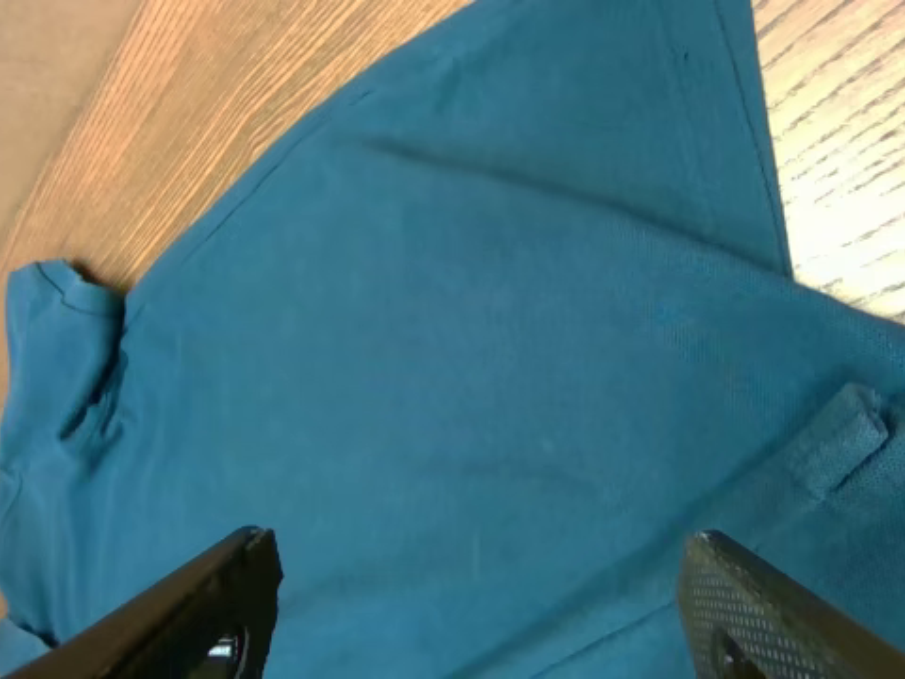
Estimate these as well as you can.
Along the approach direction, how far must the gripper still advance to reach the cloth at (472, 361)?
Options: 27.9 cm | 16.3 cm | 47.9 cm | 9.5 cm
16.3 cm
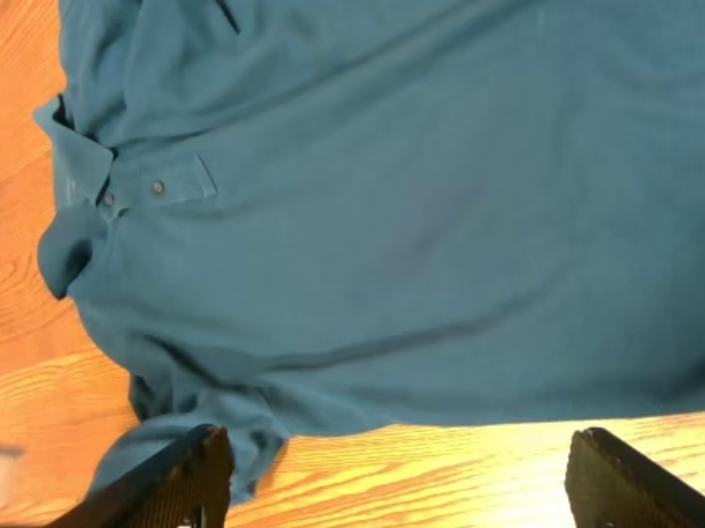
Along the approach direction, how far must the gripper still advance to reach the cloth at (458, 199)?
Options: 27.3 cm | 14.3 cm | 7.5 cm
27.3 cm
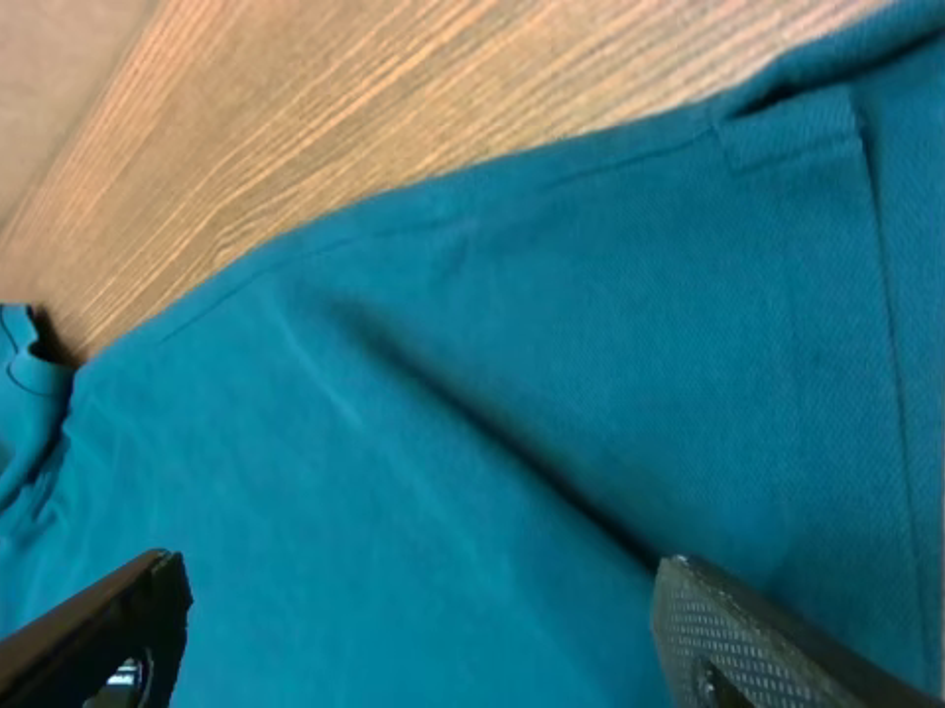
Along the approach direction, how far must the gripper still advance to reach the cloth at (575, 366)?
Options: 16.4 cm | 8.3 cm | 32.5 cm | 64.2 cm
8.3 cm
